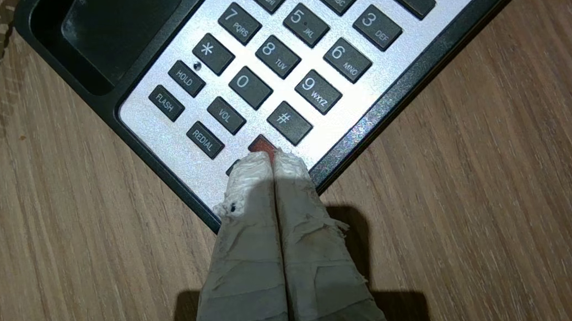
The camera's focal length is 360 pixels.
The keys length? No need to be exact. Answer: 15 millimeters
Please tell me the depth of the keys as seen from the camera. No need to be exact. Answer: 132 millimeters
